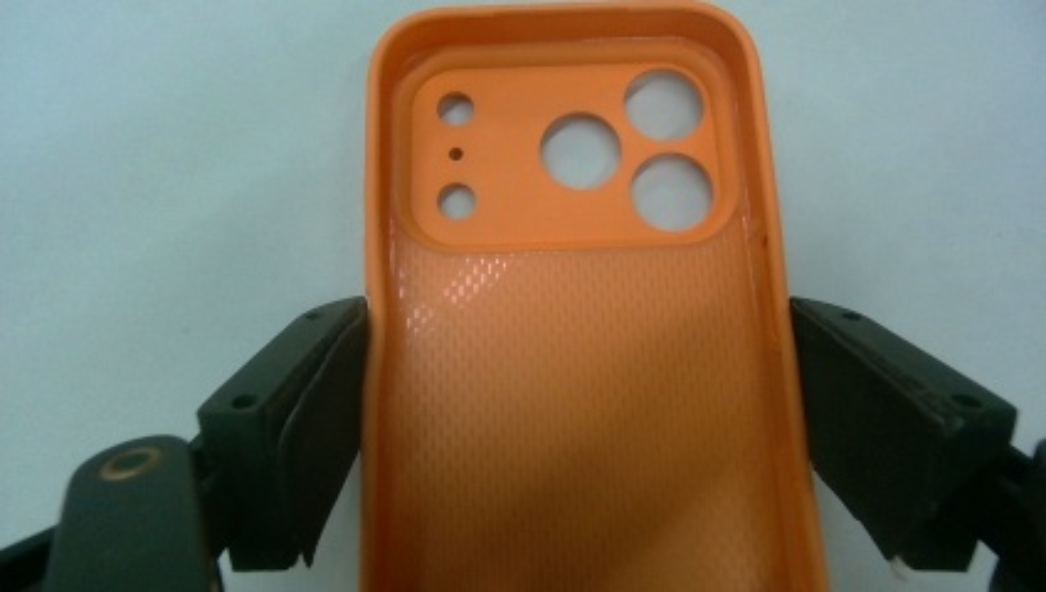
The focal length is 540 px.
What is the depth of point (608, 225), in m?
0.095
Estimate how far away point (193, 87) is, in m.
0.118
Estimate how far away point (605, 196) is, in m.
0.096
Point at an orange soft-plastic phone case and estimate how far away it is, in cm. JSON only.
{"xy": [585, 450], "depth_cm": 8.8}
